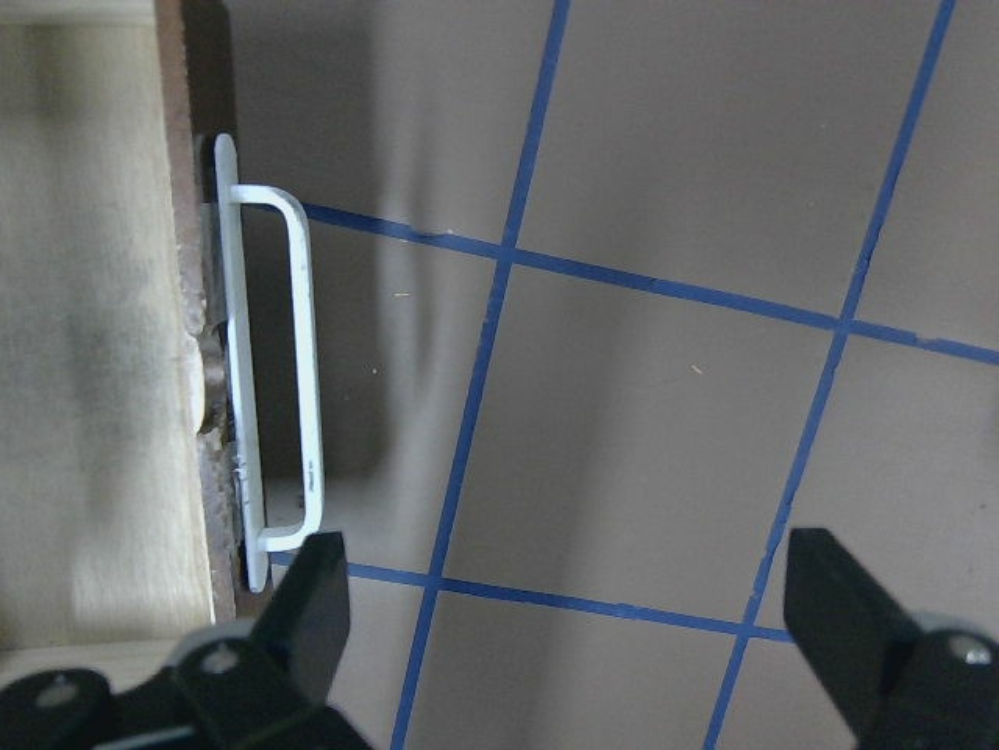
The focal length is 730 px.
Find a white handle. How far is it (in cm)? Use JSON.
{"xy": [266, 539], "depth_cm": 33.5}
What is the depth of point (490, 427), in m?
0.496
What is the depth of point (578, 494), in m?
0.512
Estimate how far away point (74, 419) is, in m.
0.352
